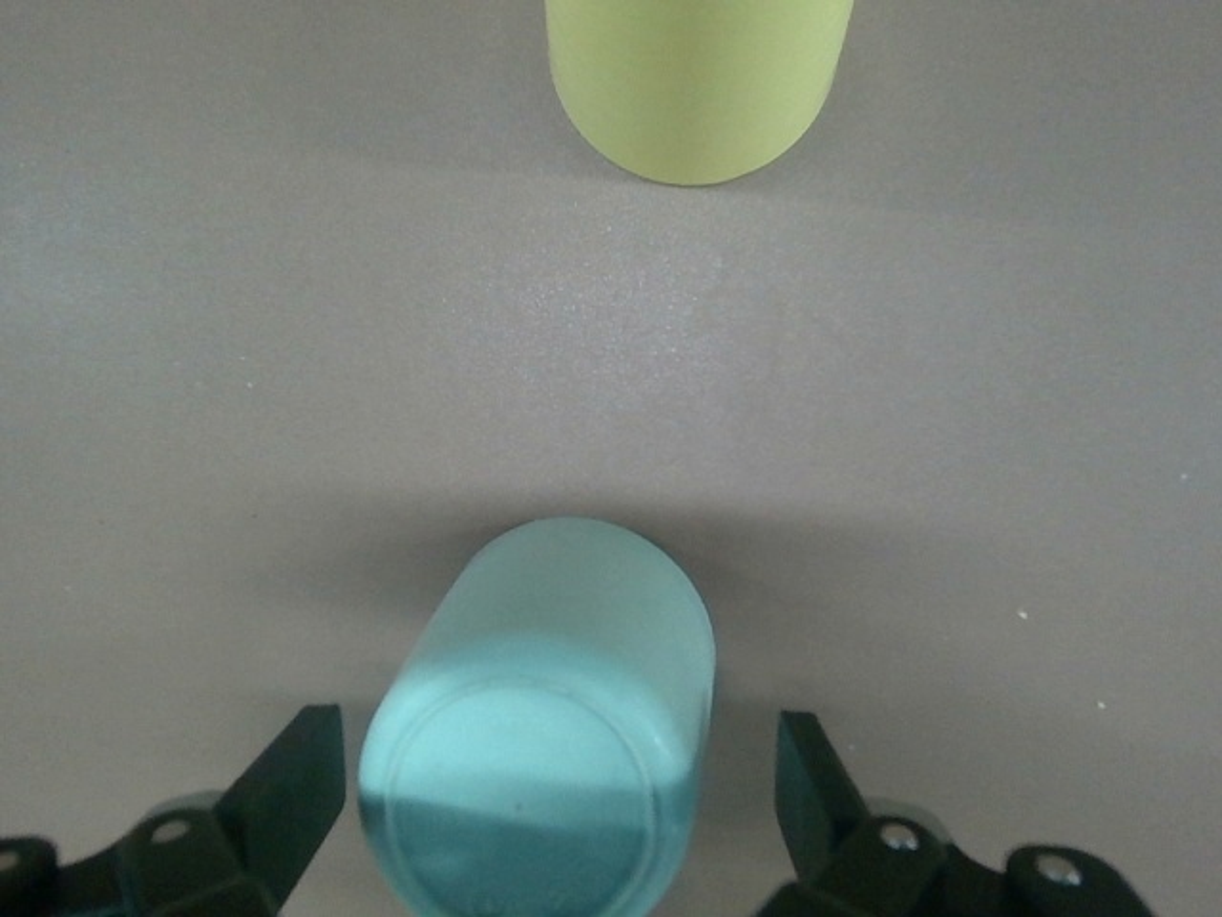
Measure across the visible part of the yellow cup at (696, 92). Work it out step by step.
Physical span: about 6.7 cm
Edge pixels: (558, 92), (827, 92)
Span in the image = 827 - 558 = 269 px
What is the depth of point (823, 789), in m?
0.12
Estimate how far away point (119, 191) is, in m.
0.20
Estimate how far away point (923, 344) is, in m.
0.19
